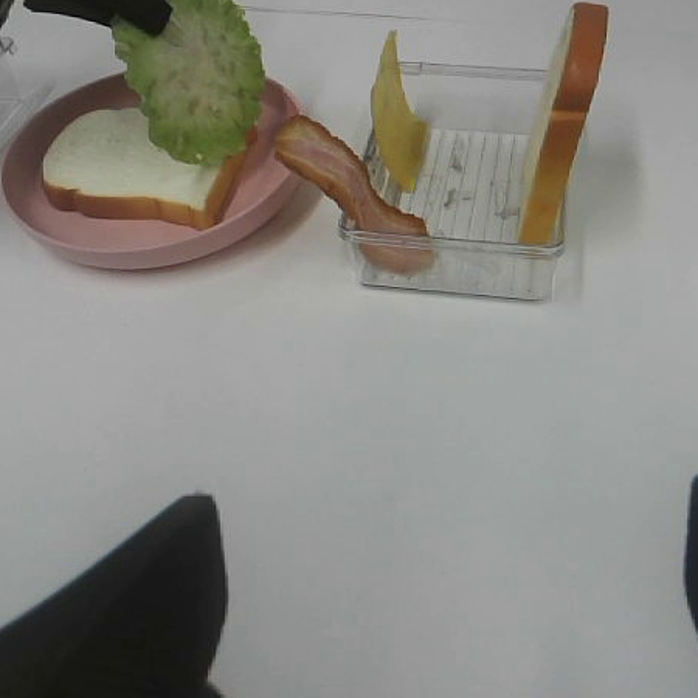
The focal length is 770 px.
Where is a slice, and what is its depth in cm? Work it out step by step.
Location: (104, 169)
Edge pixels: (50, 147), (231, 190)
Size in the image = √((231 - 50)² + (190 - 147)²) = 186 px
Actual size ≈ 13.4 cm
Depth = focal length × actual size / size in the image = 770 × 13.4 / 186 = 55.5 cm
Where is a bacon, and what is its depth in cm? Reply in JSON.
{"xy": [307, 148], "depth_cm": 44.7}
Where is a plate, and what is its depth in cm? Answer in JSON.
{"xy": [110, 244], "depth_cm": 50.8}
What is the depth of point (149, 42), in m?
0.466
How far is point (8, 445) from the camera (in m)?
0.417
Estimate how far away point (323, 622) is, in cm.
35.3
